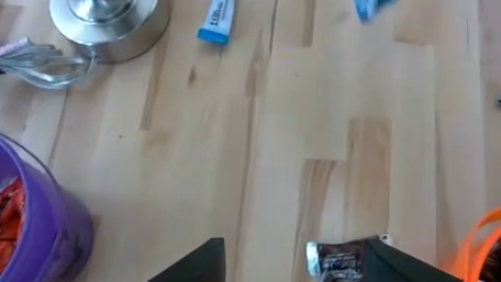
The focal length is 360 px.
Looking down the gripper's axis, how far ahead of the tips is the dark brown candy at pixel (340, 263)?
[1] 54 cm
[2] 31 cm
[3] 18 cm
[3]
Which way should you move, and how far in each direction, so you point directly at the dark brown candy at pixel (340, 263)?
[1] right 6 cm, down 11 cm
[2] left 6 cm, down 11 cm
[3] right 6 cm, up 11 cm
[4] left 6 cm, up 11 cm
[1]
